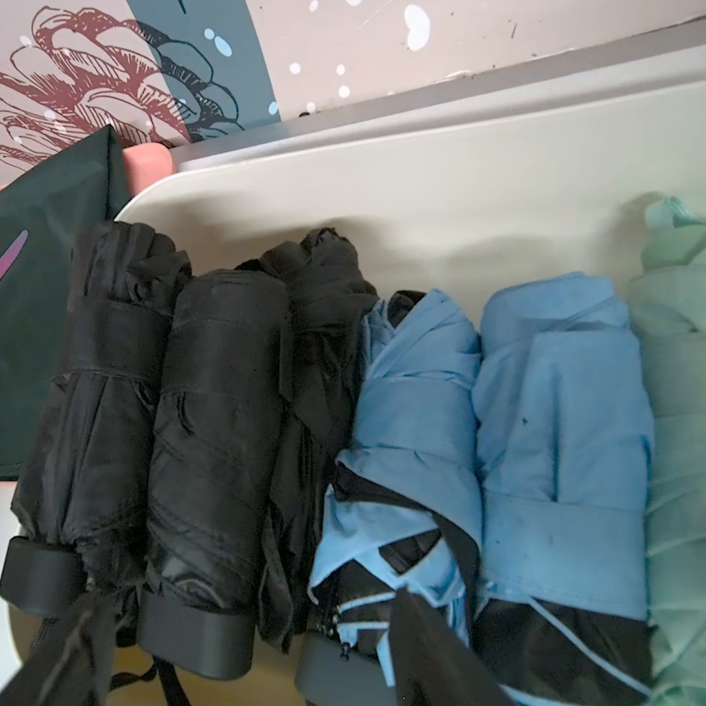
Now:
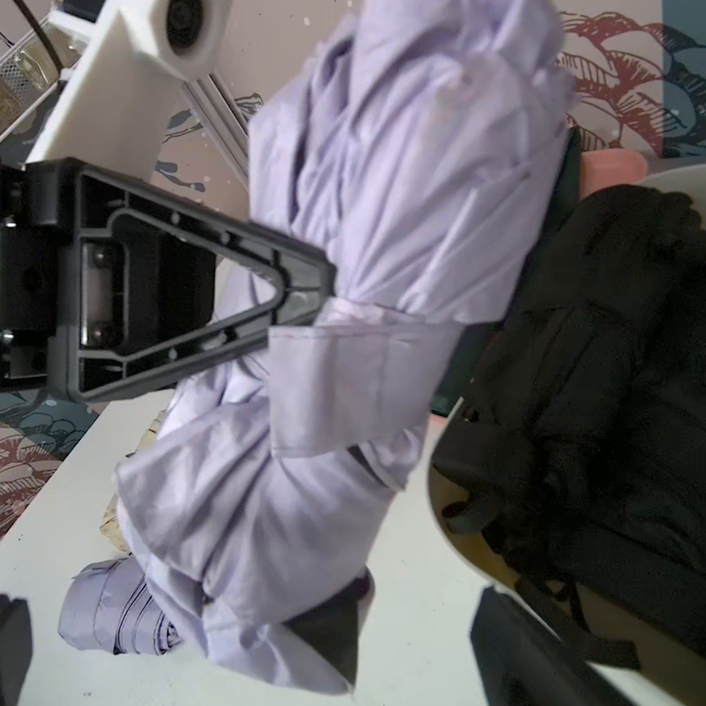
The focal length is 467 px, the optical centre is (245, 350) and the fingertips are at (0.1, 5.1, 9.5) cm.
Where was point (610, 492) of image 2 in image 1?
[153, 556]
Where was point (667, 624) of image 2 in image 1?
[213, 674]
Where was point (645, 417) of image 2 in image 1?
[160, 469]
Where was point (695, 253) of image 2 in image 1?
[167, 281]
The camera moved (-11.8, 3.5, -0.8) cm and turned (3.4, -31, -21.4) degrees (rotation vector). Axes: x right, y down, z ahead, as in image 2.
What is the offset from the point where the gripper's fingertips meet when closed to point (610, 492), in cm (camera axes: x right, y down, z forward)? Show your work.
Match in image 1: (153, 556)
Lens distortion: small
Without the rotation = (153, 556) rotated by (-3.4, 31, 21.4) degrees = (329, 588)
Shift in x = 329 - 610 = -281 px
Pixels from centre = 329 - 245 = 84 px
Depth = (focal length * move right - pixels from centre * move ahead) / shift = (467 * (-11.8) - 84 * (-0.8)) / (-281) = (-5510.6 - (-67.2)) / (-281) = -5443.4 / (-281) = 19.4 cm
Right of the camera ~ 15.2 cm
Down from the camera ~ 5.5 cm
From the fingertips = (right, down, depth) - fingertips = (15.2, 5.5, 19.4) - (0.1, 5.1, 9.5) = (15.1, 0.4, 9.9) cm
Between the fingers? no
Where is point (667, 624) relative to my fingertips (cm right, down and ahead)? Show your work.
Match in image 1: (213, 674)
Lens distortion: small
Without the rotation = (213, 674) rotated by (-3.4, 31, 21.4) degrees = (339, 743)
Shift in x = 339 - 667 = -328 px
Pixels from centre = 339 - 245 = 94 px
Depth = (focal length * move right - pixels from centre * move ahead) / shift = (467 * (-11.8) - 94 * (-0.8)) / (-328) = (-5510.6 - (-75.2)) / (-328) = -5435.4 / (-328) = 16.6 cm
Right of the camera ~ 15.0 cm
Down from the camera ~ 9.1 cm
From the fingertips = (right, down, depth) - fingertips = (15.0, 9.1, 16.6) - (0.1, 5.1, 9.5) = (14.9, 4.0, 7.1) cm
Between the fingers? no
